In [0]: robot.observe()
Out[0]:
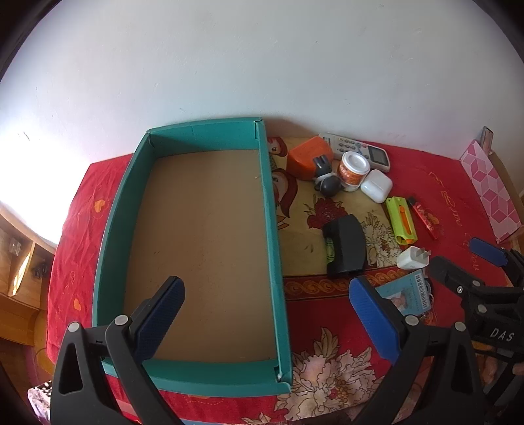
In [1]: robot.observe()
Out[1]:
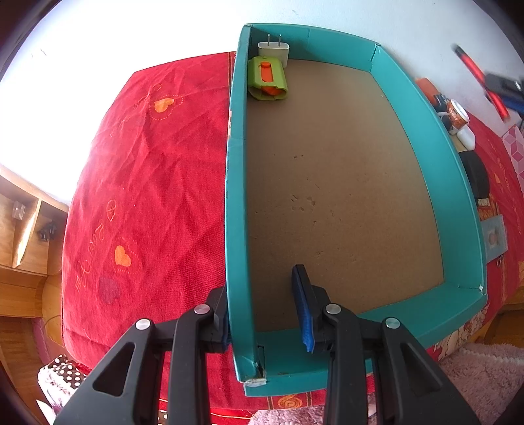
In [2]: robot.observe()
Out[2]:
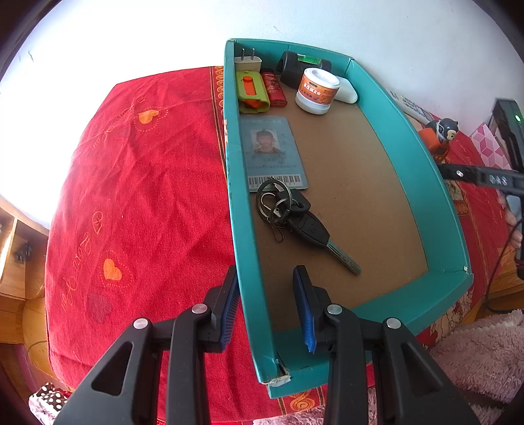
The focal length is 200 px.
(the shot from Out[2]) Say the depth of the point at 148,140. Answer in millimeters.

174

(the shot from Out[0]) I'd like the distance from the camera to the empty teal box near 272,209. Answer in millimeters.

183

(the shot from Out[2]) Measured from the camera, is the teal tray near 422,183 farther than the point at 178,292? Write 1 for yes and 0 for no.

1

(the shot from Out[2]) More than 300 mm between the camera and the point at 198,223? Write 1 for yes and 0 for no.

0

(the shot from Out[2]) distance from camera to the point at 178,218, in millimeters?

145

